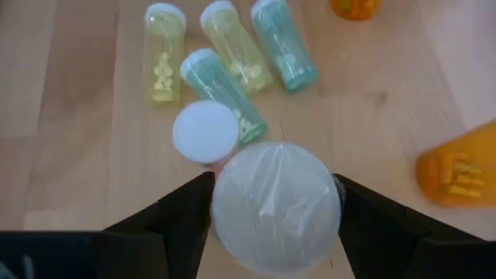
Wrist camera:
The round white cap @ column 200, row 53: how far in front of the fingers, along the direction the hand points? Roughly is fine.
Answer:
7 centimeters
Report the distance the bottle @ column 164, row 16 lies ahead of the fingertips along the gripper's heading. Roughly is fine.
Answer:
8 centimeters
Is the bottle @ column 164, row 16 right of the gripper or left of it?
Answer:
Left
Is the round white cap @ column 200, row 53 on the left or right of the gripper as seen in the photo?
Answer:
Left
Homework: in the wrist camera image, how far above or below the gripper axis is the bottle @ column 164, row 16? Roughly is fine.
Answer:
Up: 8 centimeters
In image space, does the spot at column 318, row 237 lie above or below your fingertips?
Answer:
Below
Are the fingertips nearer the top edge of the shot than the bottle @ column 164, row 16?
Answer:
No
